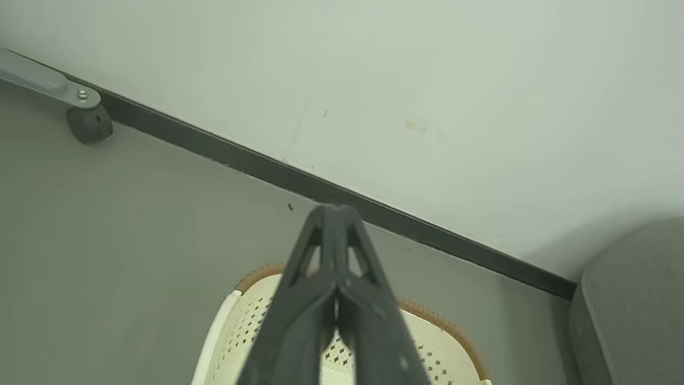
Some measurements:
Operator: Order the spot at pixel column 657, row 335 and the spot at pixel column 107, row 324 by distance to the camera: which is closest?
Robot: The spot at pixel column 107, row 324.
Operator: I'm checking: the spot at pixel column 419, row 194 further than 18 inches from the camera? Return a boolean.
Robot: True
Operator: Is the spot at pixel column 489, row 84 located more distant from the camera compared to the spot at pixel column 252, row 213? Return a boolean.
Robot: False
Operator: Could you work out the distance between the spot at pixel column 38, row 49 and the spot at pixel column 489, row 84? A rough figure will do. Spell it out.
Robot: Twenty-five inches.
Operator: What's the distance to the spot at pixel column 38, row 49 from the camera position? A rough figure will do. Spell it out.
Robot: Twenty-four inches.
